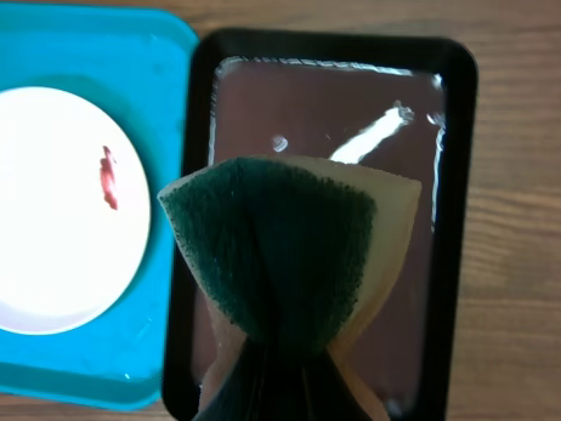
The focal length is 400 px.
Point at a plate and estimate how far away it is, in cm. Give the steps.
Location: (35, 195)
Edge pixels: (13, 90), (59, 331)
Span in the image = √((59 − 13)² + (331 − 90)²) = 245 px
Physical span ≈ 19.1 cm
Depth = focal length × physical span ÷ span in the image = 400 × 19.1 ÷ 245 = 31.2 cm
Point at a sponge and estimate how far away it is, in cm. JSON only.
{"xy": [292, 226], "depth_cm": 8.3}
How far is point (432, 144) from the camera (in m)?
0.282
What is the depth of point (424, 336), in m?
0.282
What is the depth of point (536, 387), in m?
0.279
